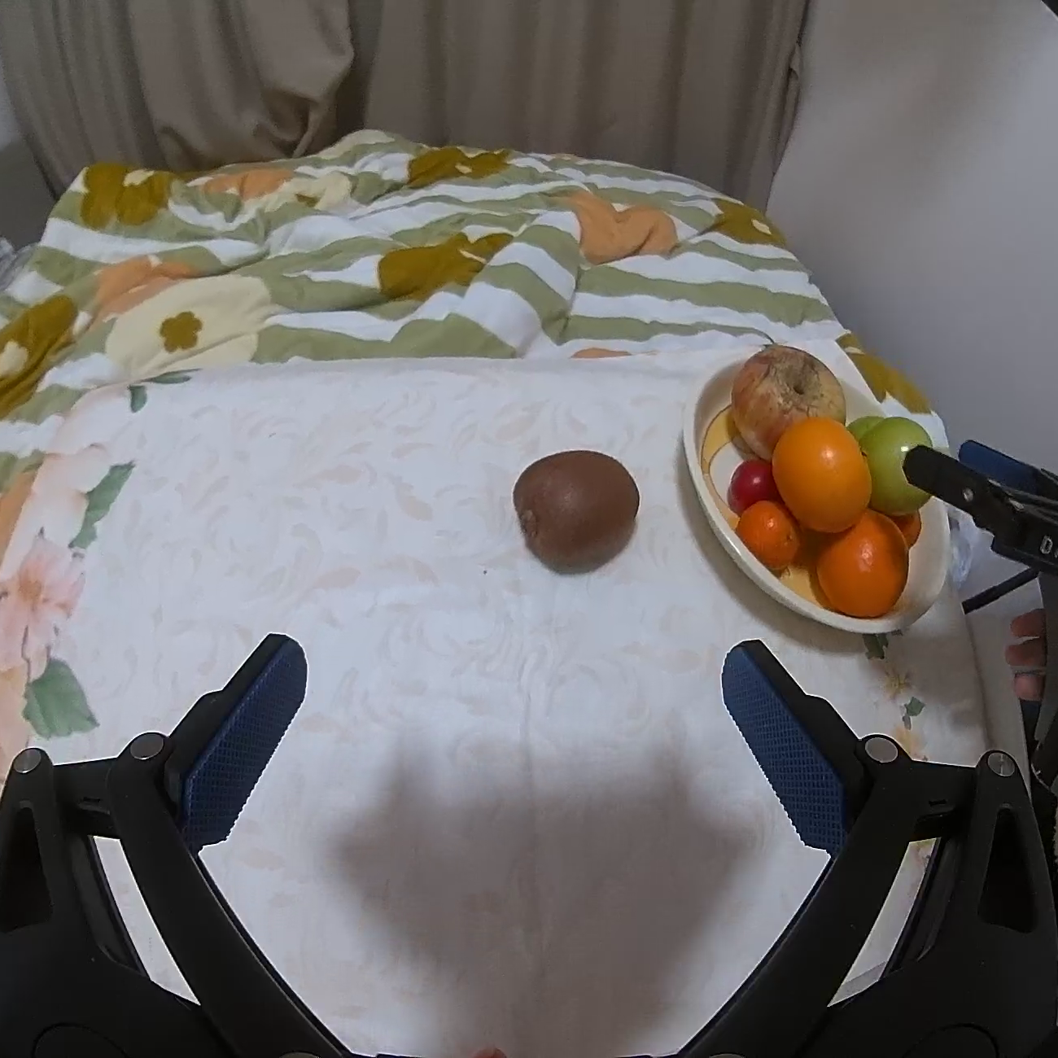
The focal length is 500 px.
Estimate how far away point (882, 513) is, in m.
0.220
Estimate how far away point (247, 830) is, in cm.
16.2
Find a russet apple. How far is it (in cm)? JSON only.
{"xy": [780, 387], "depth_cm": 24.6}
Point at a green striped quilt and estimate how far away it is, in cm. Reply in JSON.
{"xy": [378, 244], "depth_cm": 67.9}
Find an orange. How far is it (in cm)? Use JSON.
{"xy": [820, 468], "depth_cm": 20.2}
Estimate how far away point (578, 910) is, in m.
0.156
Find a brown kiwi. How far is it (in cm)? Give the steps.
Pixel: (576, 501)
Edges: (521, 528), (637, 489)
Size in the image = √((637 − 521)² + (528 − 489)²) = 122 px
Actual size ≈ 6.0 cm
Distance = focal length × actual size / size in the image = 500 × 6.0 / 122 = 24.6 cm
